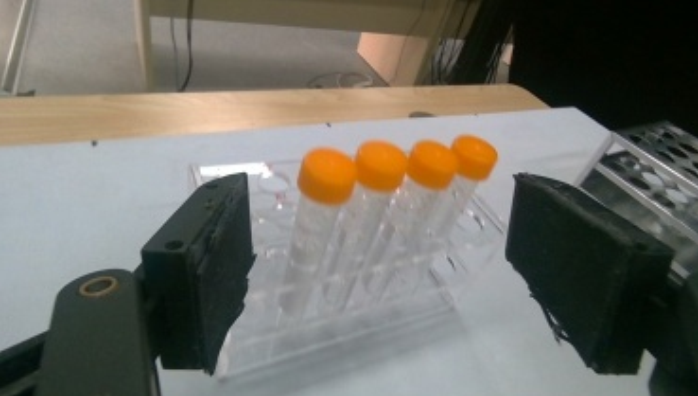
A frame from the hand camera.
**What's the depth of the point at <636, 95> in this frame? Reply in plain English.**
Roughly 1076 millimeters from the viewpoint.

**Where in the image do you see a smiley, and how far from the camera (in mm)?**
I can't answer that: there isn't a smiley in the photo.

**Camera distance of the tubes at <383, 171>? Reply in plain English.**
The tubes at <383, 171> sits about 156 millimeters away.

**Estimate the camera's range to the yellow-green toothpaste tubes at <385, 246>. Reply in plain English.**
I don't see the yellow-green toothpaste tubes anywhere in the frame.

